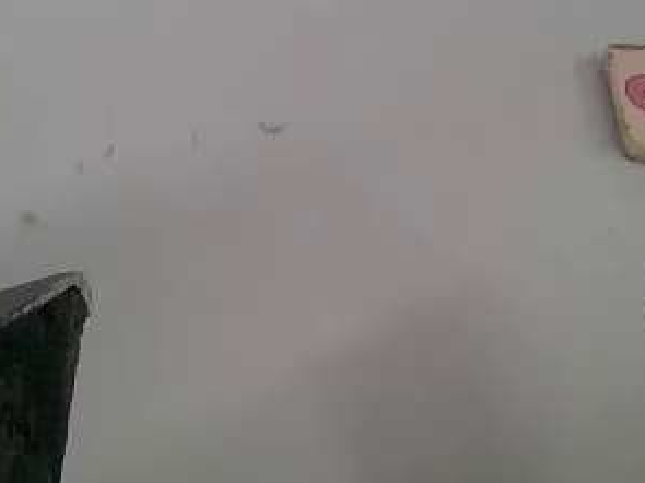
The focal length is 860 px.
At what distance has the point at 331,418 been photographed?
0.14 meters

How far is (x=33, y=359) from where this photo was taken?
84 millimetres

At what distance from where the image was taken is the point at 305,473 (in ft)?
0.43

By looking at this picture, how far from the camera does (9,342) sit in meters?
0.08

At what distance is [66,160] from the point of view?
0.17 meters

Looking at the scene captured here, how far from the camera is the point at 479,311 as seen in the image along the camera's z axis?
15.5 cm

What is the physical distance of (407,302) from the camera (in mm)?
156

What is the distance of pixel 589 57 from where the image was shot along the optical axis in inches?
8.18
